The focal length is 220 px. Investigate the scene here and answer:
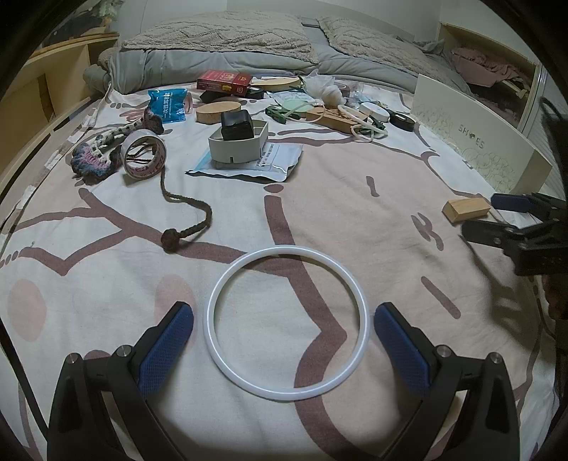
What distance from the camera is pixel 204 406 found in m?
0.069

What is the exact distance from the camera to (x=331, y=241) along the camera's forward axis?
13.1 cm

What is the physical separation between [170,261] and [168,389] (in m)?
0.072

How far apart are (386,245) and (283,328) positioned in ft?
0.279

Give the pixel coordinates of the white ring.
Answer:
[287,321]

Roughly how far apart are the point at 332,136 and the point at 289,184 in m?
0.119

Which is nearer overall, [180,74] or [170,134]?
[170,134]

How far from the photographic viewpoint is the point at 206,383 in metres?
0.076

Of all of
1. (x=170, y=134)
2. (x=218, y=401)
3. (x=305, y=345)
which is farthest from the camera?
(x=170, y=134)

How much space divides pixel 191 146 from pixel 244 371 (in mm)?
220

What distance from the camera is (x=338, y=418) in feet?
0.225

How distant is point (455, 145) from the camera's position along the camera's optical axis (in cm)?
28.5

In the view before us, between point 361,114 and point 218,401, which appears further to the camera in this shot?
point 361,114

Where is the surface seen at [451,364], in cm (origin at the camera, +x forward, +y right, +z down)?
(4.8, 5.8, 4.1)

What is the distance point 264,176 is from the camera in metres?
0.167

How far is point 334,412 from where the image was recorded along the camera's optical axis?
0.231ft

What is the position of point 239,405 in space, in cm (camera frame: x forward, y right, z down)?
(7.1, -1.8, 6.8)

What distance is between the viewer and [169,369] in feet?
0.236
